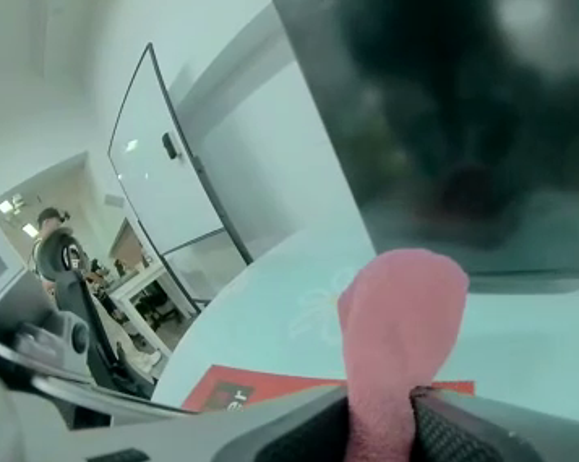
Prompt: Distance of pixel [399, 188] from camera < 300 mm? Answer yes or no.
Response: Yes.

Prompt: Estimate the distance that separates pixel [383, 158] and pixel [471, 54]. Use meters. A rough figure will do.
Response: My estimate is 0.10 m.

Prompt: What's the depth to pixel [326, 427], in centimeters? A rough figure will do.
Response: Around 7 cm.

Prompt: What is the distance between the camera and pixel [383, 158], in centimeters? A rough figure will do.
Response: I'd say 19 cm.

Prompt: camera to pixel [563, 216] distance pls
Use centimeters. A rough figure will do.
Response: Estimated at 10 cm.

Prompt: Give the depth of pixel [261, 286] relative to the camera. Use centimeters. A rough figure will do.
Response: It's roughly 49 cm from the lens.

